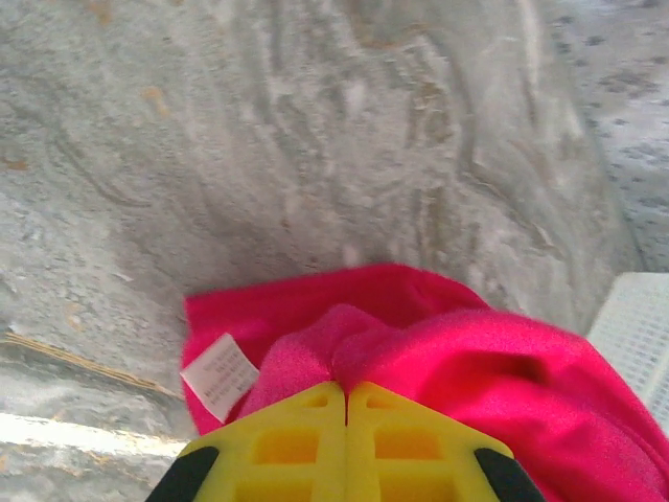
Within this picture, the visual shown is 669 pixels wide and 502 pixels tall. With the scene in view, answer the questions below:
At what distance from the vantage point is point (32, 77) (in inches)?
6.39

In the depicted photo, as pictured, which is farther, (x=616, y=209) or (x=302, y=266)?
(x=616, y=209)

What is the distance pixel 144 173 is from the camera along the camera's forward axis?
196mm

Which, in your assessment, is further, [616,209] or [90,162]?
[616,209]

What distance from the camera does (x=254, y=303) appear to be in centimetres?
23.7

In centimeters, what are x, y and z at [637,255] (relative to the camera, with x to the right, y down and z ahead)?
(46.8, 0.6, 63.8)

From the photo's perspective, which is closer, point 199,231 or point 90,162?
point 90,162

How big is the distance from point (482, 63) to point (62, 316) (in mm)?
320

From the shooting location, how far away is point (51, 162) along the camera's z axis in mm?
174

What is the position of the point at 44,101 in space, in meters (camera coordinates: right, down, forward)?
(-0.121, -0.061, 0.166)

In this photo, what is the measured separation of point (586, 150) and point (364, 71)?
0.321 metres

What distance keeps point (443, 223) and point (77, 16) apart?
0.268 m

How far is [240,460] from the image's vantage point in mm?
60

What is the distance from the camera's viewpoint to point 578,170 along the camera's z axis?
44.8cm

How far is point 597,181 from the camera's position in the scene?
1.584 ft

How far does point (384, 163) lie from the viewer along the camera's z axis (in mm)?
282

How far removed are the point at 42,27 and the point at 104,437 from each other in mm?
199
